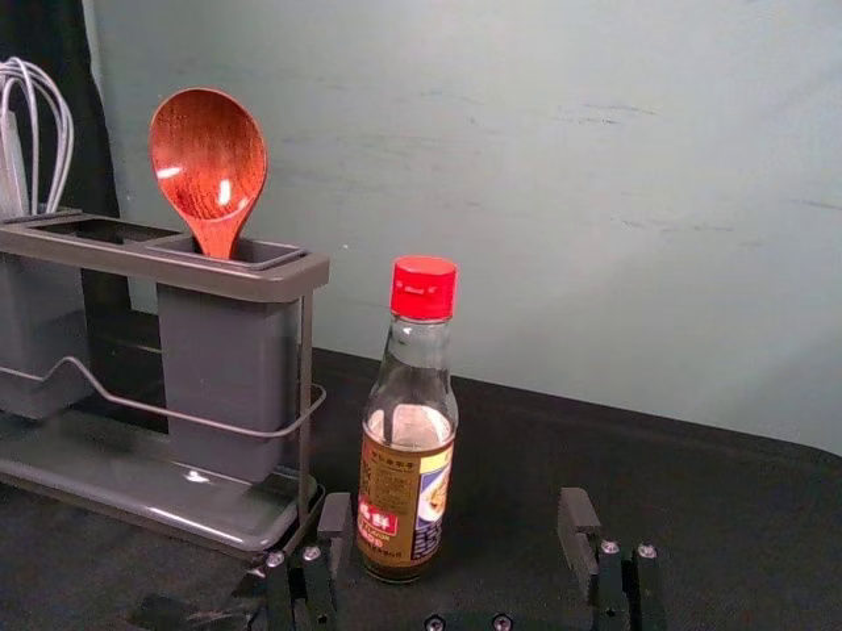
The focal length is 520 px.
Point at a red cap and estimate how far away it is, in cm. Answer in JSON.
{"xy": [425, 279], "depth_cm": 22.4}
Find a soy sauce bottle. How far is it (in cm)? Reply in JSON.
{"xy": [411, 420], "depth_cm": 24.6}
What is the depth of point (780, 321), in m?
0.731
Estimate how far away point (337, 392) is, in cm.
47.8
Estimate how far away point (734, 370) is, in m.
0.769
